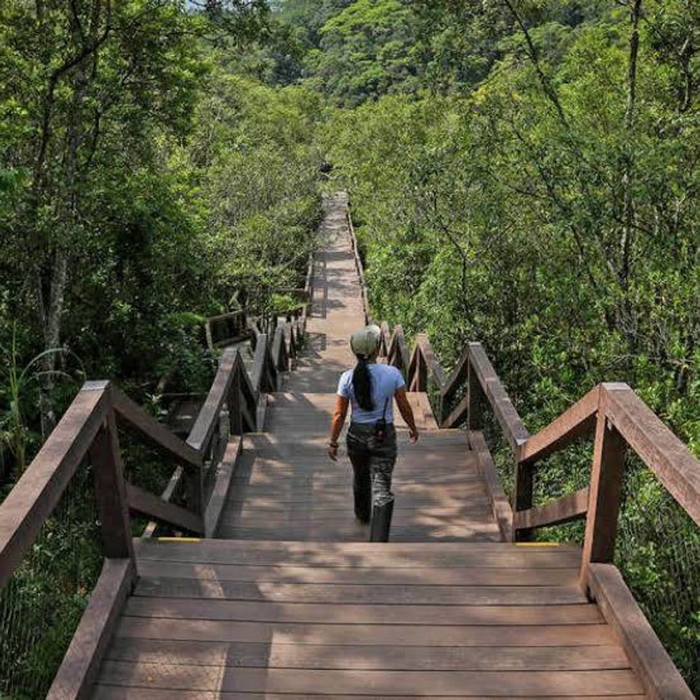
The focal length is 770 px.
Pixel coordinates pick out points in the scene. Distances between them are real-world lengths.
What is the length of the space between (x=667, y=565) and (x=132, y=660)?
2598 millimetres

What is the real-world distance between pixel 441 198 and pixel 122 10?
450cm

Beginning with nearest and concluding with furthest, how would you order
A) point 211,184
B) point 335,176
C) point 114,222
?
point 114,222 < point 211,184 < point 335,176

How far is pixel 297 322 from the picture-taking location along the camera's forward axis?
2156 centimetres

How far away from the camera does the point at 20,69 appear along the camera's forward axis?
894 cm

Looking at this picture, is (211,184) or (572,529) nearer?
(572,529)

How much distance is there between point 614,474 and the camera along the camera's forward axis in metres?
3.07

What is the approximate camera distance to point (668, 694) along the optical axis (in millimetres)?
2492

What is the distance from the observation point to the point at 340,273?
97.9 ft

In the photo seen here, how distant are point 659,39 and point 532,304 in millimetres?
3073

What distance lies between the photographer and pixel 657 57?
27.5 feet

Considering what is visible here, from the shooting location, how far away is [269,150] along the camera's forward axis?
2595 centimetres

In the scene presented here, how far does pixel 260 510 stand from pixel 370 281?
11.2 meters

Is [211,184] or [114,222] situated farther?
[211,184]

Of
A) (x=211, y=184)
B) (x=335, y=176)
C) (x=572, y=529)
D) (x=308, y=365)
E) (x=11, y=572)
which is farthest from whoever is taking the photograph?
(x=335, y=176)

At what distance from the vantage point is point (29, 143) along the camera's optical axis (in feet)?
31.4

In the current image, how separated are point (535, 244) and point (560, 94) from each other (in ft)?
16.8

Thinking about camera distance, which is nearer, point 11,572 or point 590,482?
point 11,572

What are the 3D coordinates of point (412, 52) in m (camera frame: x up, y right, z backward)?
(3.46, 0.72, -8.95)

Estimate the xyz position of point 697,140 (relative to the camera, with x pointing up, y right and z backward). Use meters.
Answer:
(2.00, 3.32, -7.35)

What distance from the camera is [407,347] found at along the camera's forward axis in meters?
11.3

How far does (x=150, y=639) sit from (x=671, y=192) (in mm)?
5710

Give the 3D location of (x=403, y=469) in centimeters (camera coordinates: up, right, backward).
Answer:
(-91, 41, -583)
